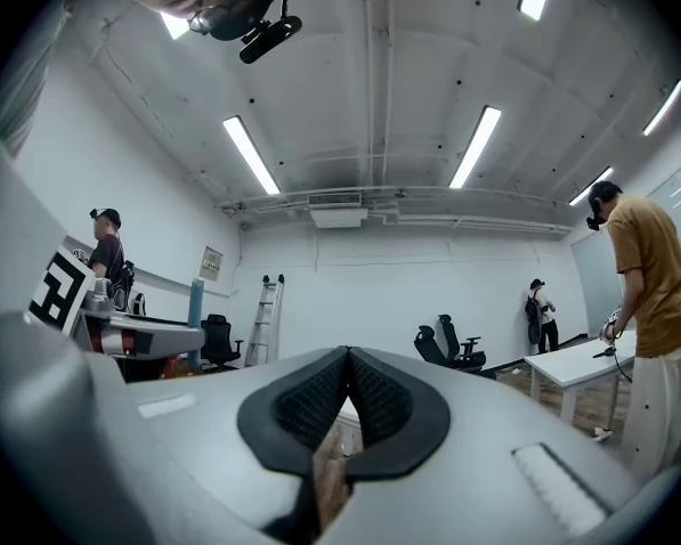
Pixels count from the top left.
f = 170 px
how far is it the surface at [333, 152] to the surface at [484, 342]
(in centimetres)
251

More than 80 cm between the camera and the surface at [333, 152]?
yes

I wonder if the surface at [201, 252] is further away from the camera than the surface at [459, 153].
yes

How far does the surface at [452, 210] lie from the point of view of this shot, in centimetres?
167

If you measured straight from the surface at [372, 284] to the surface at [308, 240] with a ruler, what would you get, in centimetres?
97

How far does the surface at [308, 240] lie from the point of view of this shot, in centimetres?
213

